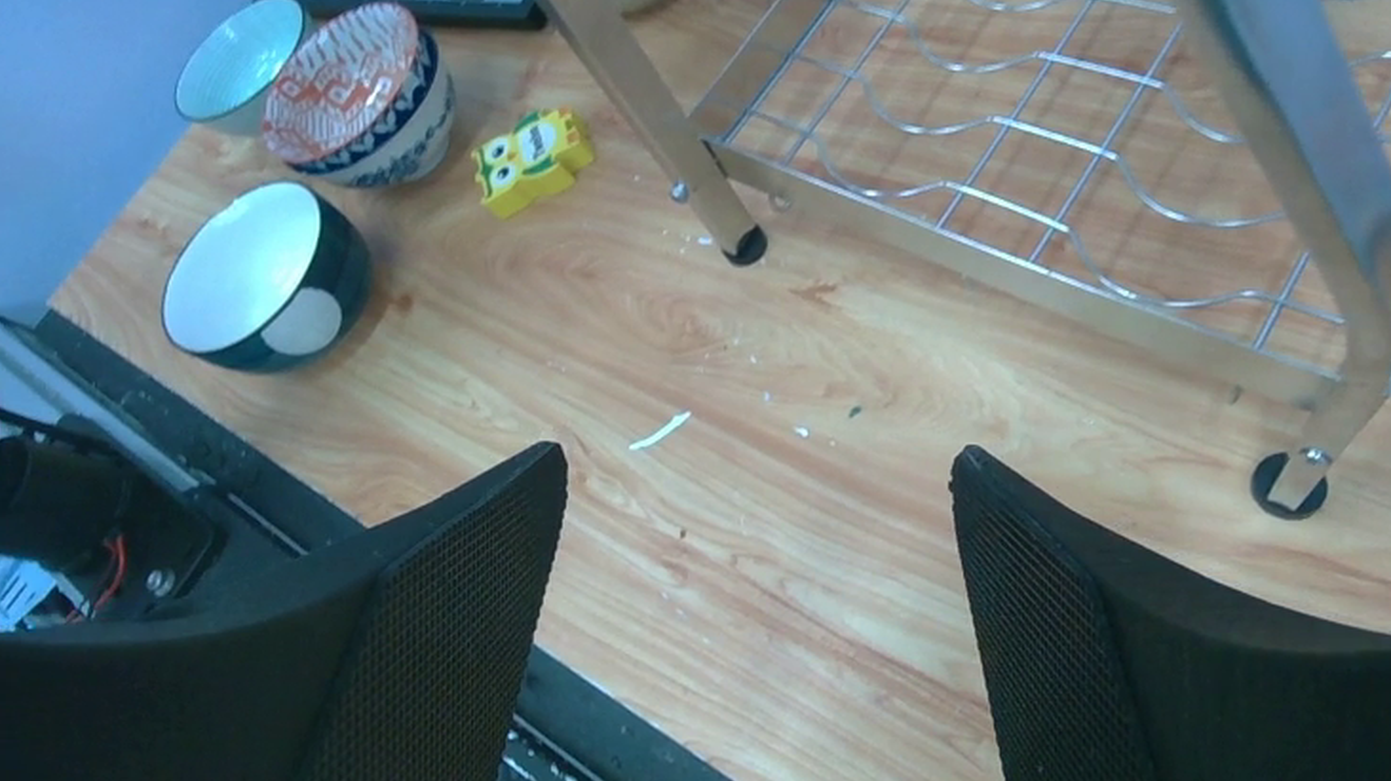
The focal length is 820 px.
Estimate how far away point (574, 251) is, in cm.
46.1
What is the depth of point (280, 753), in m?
0.067
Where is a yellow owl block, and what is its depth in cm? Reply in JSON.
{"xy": [536, 158], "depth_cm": 47.7}
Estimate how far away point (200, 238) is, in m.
0.480
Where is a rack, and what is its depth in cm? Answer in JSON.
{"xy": [1213, 177], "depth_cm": 35.3}
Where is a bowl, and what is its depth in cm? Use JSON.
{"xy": [266, 287], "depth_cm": 45.7}
